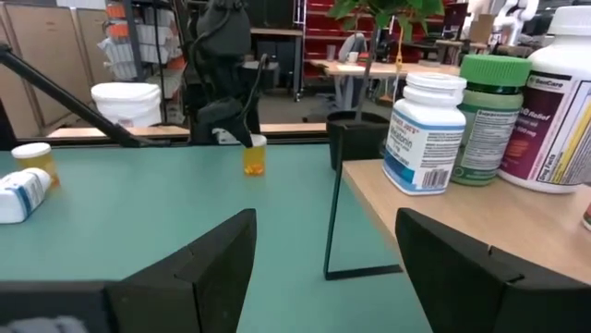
Query: Along the gripper's pointing direction, how far is the fingertip plane from the green bottle at (490, 121)?
[A] 3 in [B] 2 in [C] 5 in [D] 7 in
Result: C
Query: How far off is the tall white bottle at (554, 102) from the hand's fingertips?
[A] 15 in [B] 8 in
Result: B
Query: What's the sideways correction so the jaws line up with the green bottle at (490, 121)?
[A] right: 5 in [B] left: 5 in
Result: A
